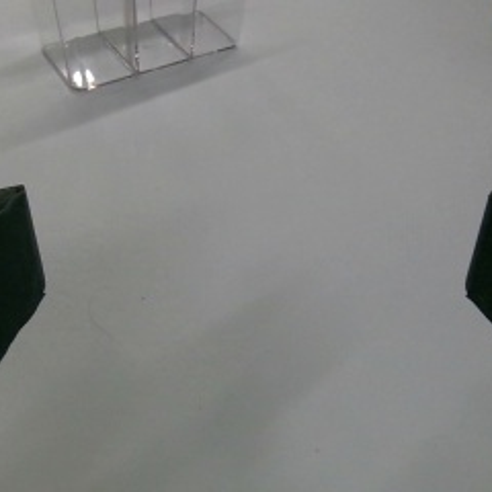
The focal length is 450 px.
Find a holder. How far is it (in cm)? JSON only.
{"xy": [113, 39], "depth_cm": 26.0}
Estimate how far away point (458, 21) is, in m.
0.386
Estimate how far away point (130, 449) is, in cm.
15.8
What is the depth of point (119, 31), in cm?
25.8
